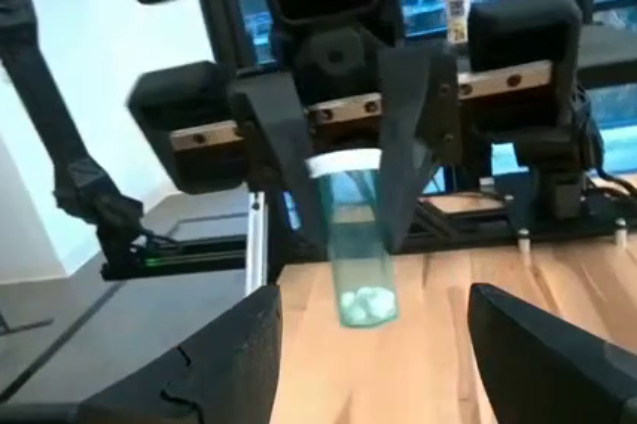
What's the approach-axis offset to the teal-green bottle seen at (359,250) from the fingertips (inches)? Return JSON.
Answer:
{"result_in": 1.6}
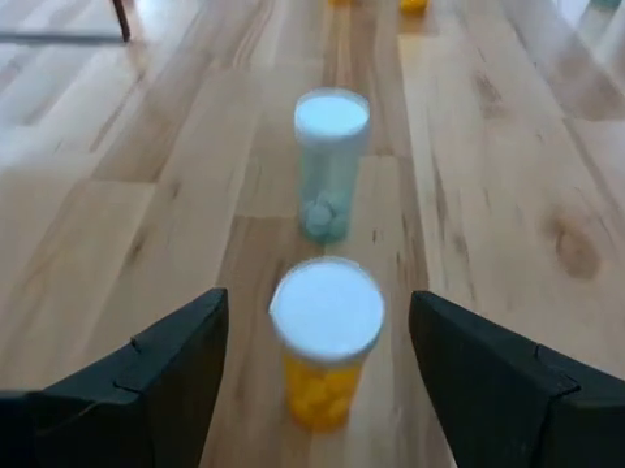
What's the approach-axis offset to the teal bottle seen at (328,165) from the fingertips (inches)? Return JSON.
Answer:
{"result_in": 2.3}
